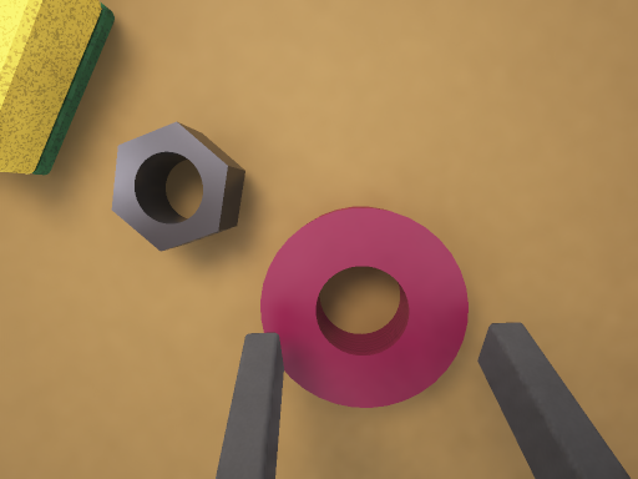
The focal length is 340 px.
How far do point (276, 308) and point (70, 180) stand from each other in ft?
0.333

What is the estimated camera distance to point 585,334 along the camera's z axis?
0.130 metres

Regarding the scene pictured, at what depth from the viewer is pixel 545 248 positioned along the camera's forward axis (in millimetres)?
127

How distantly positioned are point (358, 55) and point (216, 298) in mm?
110

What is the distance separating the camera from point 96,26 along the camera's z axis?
124mm

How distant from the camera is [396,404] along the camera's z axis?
0.457ft

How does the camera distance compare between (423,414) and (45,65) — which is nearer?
(45,65)

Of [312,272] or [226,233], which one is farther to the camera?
[226,233]

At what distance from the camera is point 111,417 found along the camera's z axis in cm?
15.0

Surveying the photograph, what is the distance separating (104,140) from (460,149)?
0.139 metres

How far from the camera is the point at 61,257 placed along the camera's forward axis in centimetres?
14.3

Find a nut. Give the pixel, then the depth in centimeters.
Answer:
(150,180), 12.4 centimeters

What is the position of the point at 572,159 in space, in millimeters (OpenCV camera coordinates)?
(92, -29, 122)

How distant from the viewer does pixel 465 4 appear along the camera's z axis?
0.119 metres

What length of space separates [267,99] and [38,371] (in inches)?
6.13

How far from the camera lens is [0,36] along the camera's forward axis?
4.04 inches

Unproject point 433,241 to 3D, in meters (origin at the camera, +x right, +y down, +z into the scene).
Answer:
(0.038, 0.001, 0.111)
